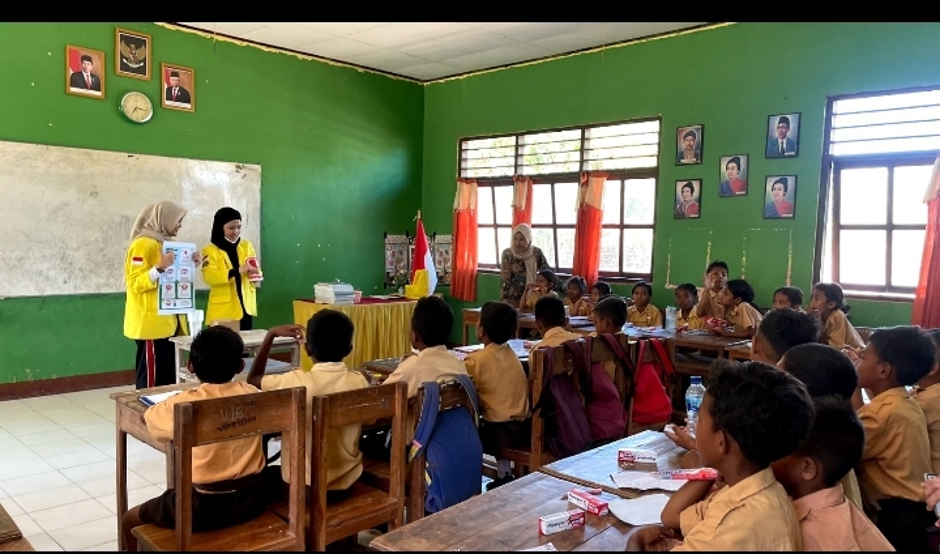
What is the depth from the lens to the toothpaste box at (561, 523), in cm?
141.9
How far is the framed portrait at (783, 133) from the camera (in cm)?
532.8
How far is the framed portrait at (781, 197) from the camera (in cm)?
535.9
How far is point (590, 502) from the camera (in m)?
1.53
